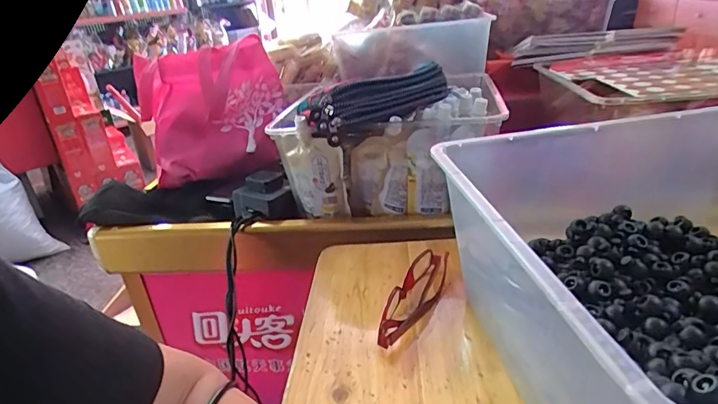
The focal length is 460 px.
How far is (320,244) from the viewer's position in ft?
1.97

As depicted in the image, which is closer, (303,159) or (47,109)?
(303,159)

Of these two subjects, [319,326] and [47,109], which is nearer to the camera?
[319,326]

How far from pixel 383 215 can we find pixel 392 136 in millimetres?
105

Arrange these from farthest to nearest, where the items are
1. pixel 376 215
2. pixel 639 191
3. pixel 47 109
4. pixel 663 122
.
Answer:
pixel 47 109 → pixel 376 215 → pixel 639 191 → pixel 663 122

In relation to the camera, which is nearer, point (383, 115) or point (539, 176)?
point (539, 176)

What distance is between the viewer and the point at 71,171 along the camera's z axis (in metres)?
2.00

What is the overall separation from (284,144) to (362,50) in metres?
0.32

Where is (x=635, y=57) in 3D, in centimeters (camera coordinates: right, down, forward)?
(43.1, -22.5, 72.2)

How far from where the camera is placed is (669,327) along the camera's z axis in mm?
300

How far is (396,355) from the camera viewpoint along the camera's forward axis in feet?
1.23

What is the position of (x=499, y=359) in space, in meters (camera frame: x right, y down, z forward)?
(0.109, 0.122, 0.358)

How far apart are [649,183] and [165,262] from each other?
60.5cm

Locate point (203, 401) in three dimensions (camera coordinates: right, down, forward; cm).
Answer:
(-9.0, 11.6, 26.9)

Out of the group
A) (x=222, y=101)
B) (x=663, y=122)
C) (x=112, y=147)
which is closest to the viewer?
(x=663, y=122)

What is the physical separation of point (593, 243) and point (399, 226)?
0.809 feet

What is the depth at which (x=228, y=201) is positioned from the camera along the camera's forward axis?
2.258 ft

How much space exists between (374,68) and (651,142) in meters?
0.48

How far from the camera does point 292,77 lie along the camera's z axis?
86.3 cm

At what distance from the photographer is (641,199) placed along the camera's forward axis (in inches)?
18.09

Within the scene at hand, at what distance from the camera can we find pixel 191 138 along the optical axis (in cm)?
77.1

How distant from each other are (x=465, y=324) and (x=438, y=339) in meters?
0.03

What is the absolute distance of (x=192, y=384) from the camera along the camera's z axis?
0.907 feet
